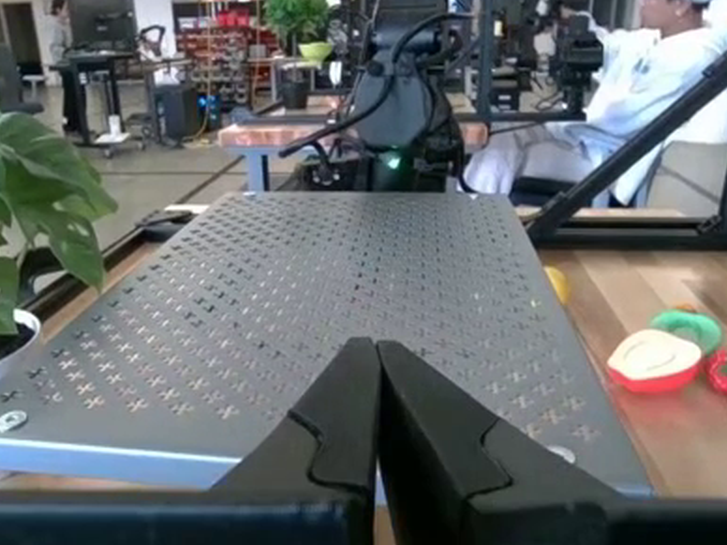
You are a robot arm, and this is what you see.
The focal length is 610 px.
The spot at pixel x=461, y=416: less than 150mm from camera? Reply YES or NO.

YES.

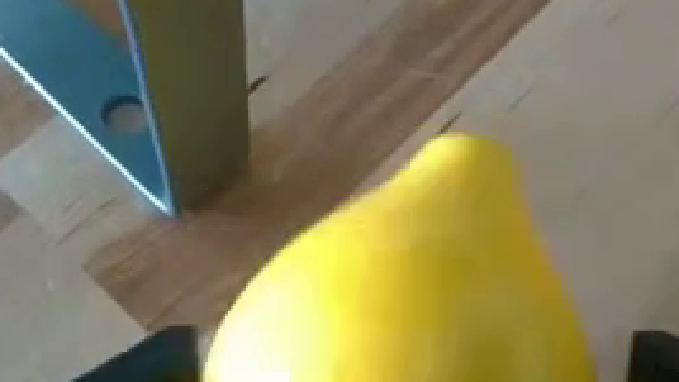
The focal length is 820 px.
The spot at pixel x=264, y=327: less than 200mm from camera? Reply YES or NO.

YES.

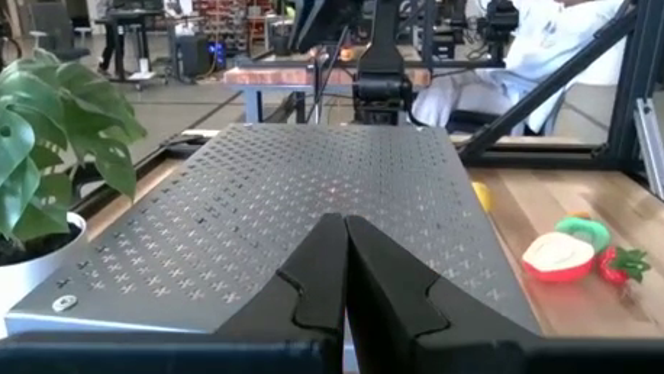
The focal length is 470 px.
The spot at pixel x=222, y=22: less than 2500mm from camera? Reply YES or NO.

NO.

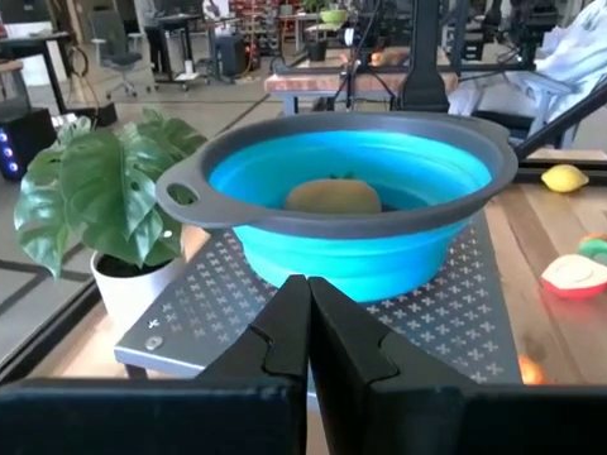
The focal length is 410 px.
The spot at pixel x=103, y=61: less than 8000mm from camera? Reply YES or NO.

YES.

